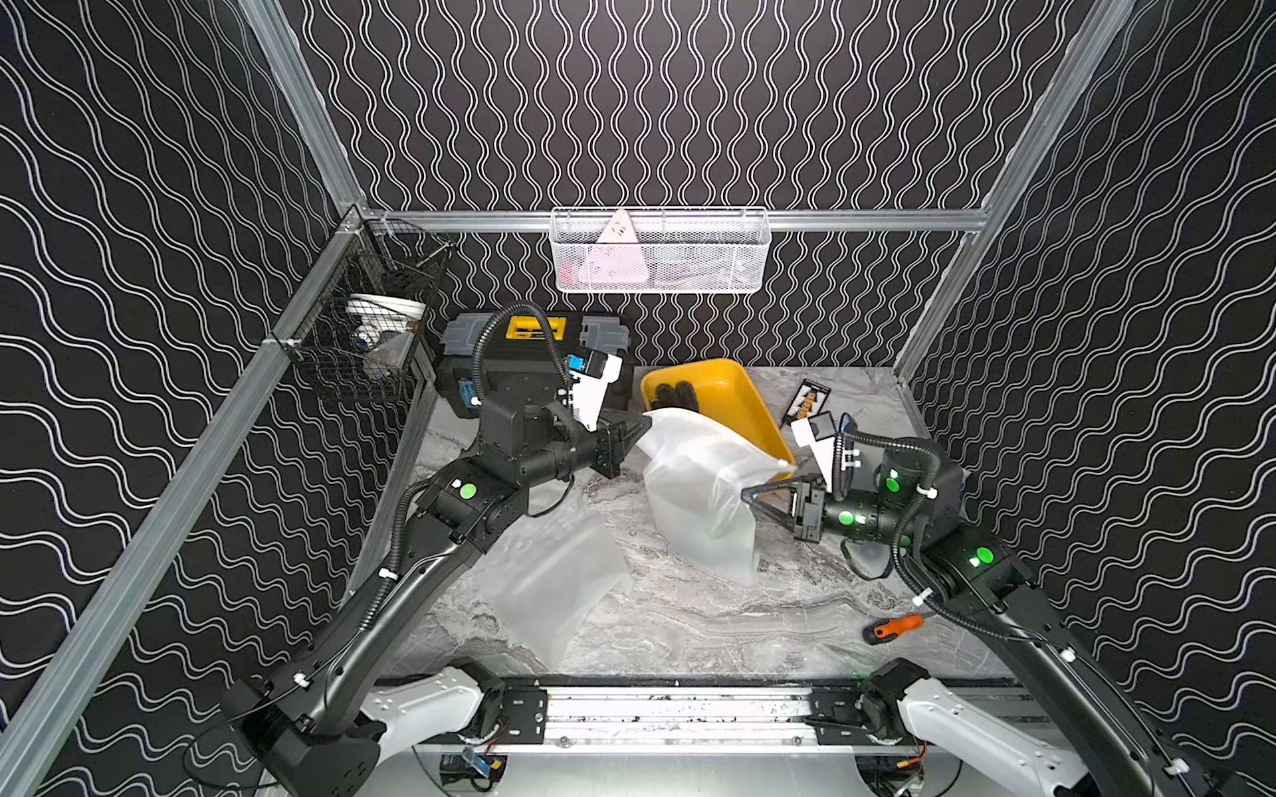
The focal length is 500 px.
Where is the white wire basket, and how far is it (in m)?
(597, 249), 0.905 m
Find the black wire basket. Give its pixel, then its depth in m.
(363, 325), 0.883 m
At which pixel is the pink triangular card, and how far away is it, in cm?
(616, 257), 88.0 cm
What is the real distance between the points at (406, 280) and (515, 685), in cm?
76.1
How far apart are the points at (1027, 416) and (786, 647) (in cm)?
57.2
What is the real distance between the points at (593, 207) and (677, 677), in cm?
85.7
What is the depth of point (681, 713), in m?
0.770
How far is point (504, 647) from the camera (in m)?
0.825
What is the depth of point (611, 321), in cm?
107.2
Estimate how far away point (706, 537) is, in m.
0.679
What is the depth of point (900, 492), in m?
0.501
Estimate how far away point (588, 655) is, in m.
0.820
